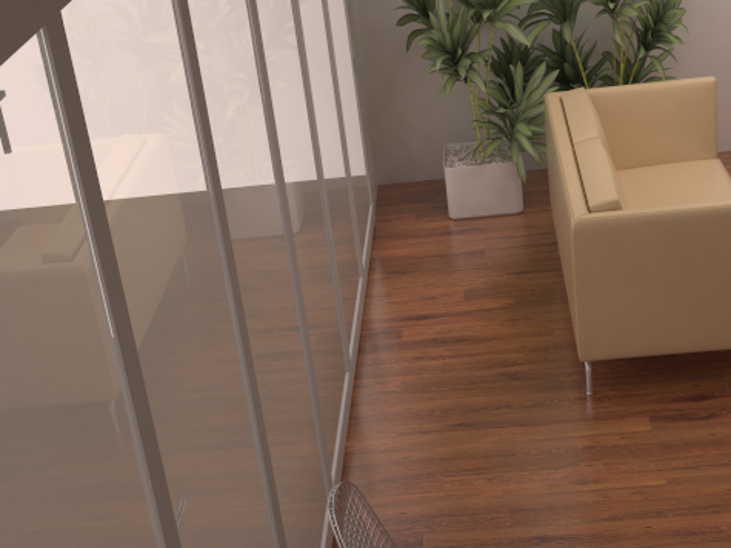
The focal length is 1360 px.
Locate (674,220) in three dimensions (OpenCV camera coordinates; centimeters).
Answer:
(122, -21, 539)

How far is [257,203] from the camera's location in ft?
13.4

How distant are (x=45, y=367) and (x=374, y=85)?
626 cm

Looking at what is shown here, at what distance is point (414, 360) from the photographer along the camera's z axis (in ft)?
20.4

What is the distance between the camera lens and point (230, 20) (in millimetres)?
3911

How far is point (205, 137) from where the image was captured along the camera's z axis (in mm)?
3385

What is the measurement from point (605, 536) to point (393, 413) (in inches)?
50.8

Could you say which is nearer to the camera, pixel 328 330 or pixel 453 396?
pixel 328 330

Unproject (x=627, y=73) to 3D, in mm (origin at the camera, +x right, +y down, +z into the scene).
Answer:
(1468, -1121, 7695)

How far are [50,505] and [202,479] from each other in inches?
39.5

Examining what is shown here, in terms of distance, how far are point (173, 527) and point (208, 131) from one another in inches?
44.3

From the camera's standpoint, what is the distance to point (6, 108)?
6.66ft

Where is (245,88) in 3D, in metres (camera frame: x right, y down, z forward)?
(-0.35, -0.54, 4.05)

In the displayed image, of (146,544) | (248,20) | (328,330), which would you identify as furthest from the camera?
(328,330)

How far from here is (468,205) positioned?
25.3 ft

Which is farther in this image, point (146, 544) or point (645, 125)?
point (645, 125)

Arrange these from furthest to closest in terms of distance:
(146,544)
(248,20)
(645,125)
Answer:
(645,125), (248,20), (146,544)

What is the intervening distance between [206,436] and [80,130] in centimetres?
98

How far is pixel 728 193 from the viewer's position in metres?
6.48

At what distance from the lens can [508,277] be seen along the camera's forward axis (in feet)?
22.7

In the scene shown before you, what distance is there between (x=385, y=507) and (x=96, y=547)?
2.98m

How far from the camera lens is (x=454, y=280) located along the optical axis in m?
6.97

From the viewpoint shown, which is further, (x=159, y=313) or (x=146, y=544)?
(x=159, y=313)
